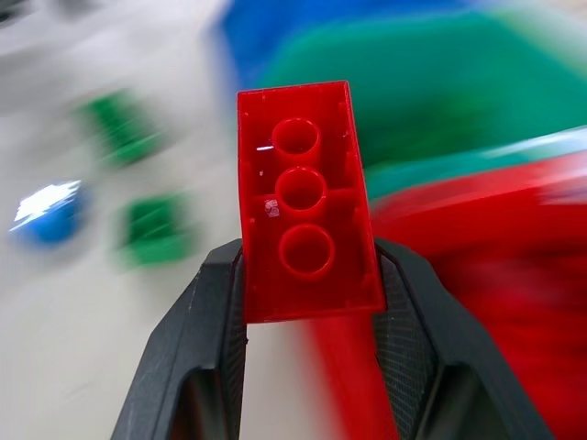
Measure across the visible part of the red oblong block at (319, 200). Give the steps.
Physical size ≈ 3.0 cm
Edge pixels: (241, 207), (365, 196)
Size in pixels = √((365 − 241)² + (207 − 196)²) = 124 px
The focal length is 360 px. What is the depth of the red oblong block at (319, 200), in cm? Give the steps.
Depth = focal length × physical size / size in pixels = 360 × 3.0 / 124 = 8.7 cm
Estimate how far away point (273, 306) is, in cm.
8.3
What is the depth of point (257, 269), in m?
0.085
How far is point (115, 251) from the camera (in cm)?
20.7
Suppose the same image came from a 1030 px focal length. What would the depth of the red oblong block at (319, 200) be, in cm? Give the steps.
Depth = focal length × physical size / size in pixels = 1030 × 3.0 / 124 = 24.9 cm
